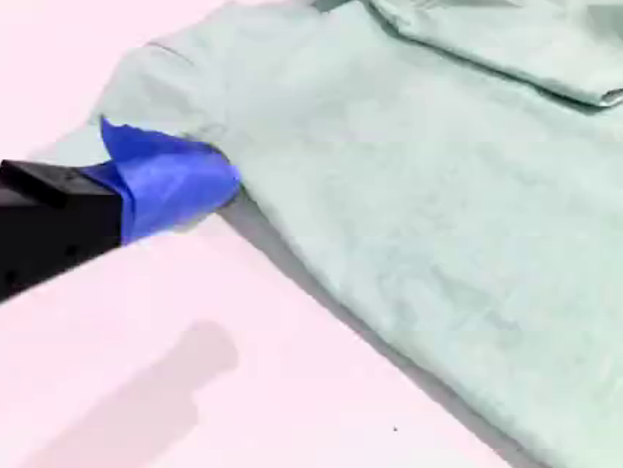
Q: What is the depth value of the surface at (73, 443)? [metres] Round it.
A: 0.14
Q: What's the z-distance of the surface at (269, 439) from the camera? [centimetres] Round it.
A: 14
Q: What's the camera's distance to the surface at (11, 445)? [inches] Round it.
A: 5
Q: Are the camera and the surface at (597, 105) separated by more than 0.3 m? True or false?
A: False.
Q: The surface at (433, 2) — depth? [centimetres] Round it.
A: 22
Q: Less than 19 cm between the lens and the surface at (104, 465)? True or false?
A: True.
